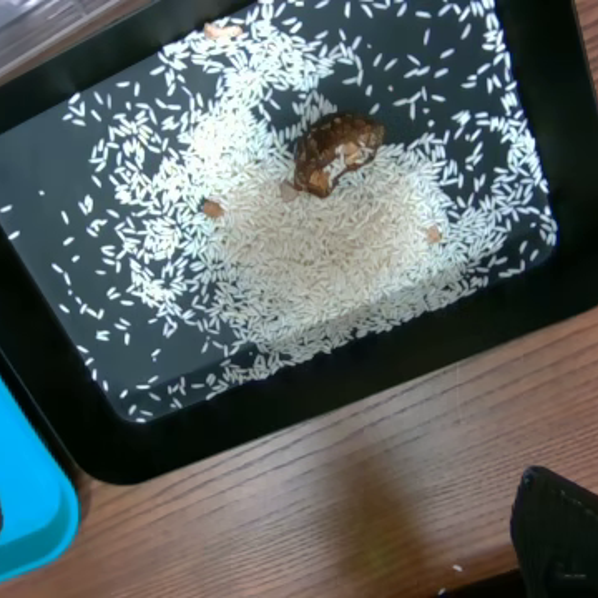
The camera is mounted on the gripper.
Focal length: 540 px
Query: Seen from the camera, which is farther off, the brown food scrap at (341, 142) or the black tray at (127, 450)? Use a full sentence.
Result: Of the brown food scrap at (341, 142) and the black tray at (127, 450), the one sitting further away is the black tray.
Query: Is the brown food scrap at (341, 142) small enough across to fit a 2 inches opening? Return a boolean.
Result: True
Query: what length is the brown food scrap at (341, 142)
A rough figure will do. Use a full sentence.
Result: The longest side of the brown food scrap at (341, 142) is approximately 4 centimeters.
